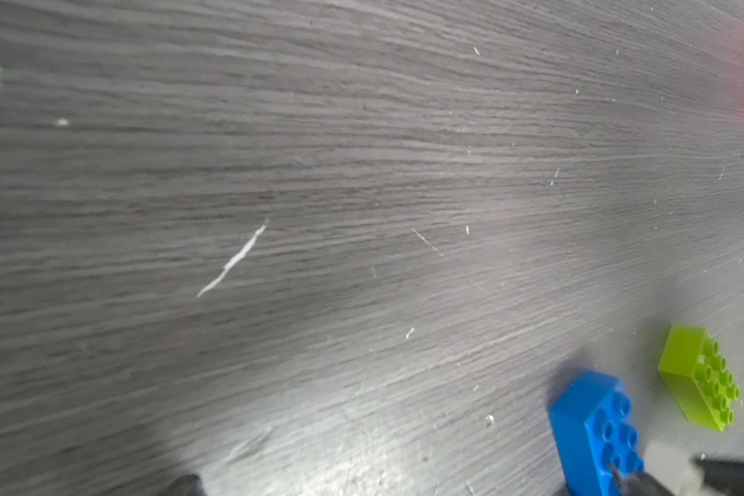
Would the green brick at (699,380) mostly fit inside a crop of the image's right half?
Yes
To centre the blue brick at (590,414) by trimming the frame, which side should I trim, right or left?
Left
